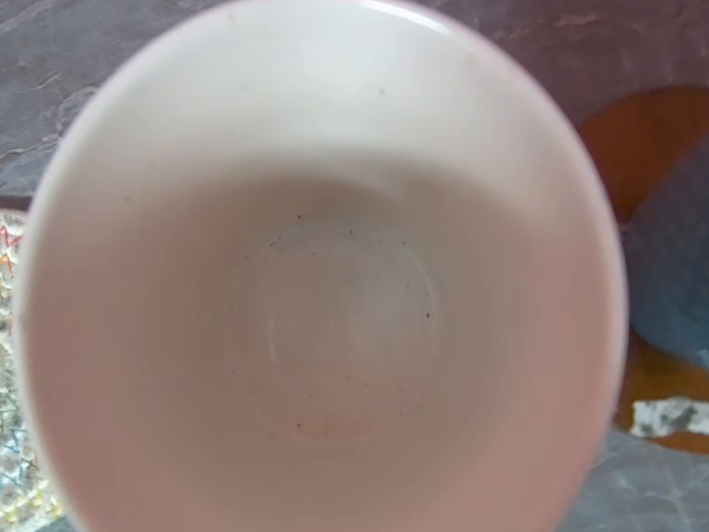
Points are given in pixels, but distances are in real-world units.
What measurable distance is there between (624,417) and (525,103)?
0.372ft

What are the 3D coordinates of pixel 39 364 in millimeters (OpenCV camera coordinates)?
(-45, 13, 62)

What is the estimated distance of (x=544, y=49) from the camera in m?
0.175

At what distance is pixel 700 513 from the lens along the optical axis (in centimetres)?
15.0

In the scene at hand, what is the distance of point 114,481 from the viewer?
0.065 metres

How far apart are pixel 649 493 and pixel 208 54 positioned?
0.567 ft

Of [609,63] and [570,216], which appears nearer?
[570,216]

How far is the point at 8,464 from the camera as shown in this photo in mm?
138

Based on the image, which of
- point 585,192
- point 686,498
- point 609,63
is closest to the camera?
point 585,192

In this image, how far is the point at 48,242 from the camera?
6.5cm

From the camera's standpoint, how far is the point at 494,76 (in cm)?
7.1

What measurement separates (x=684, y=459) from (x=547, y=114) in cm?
13.9

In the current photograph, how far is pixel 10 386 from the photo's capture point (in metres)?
0.143

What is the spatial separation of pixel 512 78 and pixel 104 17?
168mm

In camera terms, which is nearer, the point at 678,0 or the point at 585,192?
the point at 585,192

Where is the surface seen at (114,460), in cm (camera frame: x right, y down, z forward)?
(-3.7, 2.8, 6.7)

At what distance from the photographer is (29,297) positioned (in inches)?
2.48

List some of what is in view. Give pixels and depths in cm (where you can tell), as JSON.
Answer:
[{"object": "brown coaster", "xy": [650, 128], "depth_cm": 15.8}, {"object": "lavender-grey cup", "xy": [318, 320]}]
